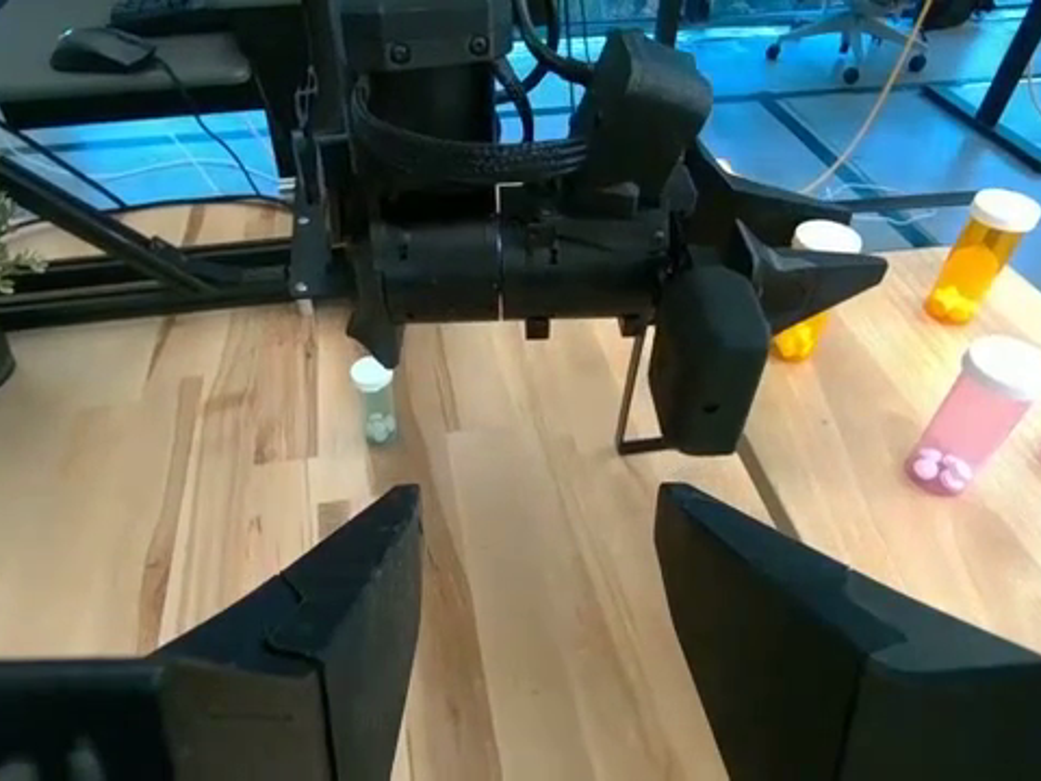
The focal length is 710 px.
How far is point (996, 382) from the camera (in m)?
0.236
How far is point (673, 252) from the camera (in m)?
0.296
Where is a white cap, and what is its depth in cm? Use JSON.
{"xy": [1007, 209], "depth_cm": 31.1}
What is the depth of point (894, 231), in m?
2.198
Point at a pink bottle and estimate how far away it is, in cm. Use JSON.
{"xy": [1003, 382], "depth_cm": 23.5}
